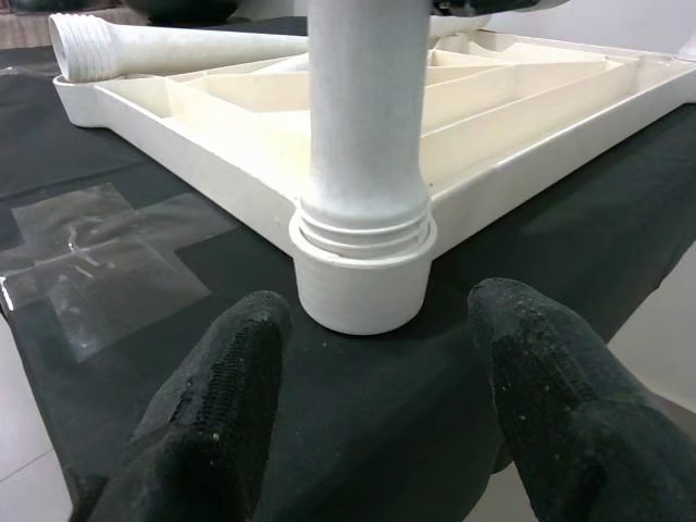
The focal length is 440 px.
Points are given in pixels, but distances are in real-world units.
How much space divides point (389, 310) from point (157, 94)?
0.281 metres

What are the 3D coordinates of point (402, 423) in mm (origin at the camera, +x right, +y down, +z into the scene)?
(16, 53, 143)

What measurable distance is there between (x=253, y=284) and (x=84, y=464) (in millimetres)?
89

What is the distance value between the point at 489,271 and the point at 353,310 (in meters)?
0.076

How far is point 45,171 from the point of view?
27.8 centimetres

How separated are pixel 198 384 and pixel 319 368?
0.091 meters

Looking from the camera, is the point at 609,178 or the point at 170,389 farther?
the point at 609,178

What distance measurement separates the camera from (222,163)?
213 millimetres

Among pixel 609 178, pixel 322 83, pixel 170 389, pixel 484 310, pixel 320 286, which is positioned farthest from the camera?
pixel 609 178

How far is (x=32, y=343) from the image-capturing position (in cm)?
15.9

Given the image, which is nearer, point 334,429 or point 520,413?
point 520,413

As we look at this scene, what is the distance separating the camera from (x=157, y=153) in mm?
281

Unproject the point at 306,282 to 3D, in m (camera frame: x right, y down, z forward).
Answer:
(-0.017, 0.007, 0.158)

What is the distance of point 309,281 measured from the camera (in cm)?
15.6

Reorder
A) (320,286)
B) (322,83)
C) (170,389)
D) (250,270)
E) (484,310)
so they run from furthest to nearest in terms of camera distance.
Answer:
(250,270) → (320,286) → (322,83) → (484,310) → (170,389)

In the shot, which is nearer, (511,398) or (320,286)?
(511,398)

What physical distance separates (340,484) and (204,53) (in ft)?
1.250

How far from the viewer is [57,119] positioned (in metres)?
0.359

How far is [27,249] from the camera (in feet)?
0.682

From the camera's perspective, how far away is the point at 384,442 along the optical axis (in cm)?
13.8

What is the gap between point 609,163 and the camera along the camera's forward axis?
0.973ft

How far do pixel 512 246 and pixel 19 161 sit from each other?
0.317 meters

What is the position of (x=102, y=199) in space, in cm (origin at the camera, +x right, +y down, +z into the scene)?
(-14.6, -3.7, 25.1)
